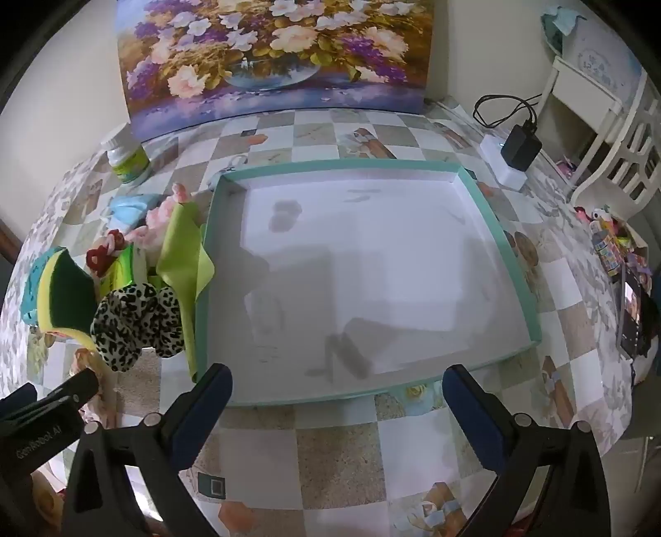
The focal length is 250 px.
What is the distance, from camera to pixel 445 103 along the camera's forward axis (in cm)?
41.8

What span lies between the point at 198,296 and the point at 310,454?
149 millimetres

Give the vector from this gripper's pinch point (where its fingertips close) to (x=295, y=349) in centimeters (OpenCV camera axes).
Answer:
(-3.3, 1.0, 6.7)

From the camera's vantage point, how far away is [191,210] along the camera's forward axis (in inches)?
8.80

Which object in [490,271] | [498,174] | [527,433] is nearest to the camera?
[527,433]

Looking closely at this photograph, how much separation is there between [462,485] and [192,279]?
29.8 centimetres

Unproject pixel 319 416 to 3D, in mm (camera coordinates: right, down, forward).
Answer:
(-12, 95, 175)

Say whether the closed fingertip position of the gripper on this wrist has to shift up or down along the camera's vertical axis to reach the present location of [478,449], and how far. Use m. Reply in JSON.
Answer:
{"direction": "down", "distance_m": 0.017}

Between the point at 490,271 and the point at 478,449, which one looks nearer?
the point at 478,449

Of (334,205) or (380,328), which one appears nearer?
(380,328)

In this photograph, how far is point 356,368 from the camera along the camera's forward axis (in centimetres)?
19.3

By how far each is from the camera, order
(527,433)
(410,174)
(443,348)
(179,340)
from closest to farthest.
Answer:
1. (527,433)
2. (179,340)
3. (443,348)
4. (410,174)

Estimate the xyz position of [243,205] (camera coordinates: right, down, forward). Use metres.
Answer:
(-0.101, -0.096, 0.258)

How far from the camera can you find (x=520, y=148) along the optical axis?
25.6 cm

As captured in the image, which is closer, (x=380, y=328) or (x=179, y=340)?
(x=179, y=340)

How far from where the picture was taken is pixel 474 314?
215 mm

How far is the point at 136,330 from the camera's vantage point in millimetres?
143

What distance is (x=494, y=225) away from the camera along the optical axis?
23.4cm

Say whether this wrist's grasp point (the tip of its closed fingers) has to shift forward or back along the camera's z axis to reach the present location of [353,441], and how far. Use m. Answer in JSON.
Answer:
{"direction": "forward", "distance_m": 0.037}

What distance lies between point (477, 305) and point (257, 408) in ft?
0.716

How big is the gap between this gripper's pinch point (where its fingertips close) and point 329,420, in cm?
7.6

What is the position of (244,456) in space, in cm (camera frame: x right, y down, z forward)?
(-6.9, 12.7, 15.6)

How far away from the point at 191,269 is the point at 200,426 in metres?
0.186

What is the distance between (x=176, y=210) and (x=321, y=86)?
339 millimetres

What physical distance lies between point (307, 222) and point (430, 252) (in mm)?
128

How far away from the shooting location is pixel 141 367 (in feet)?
0.592

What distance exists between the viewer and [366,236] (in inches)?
9.65
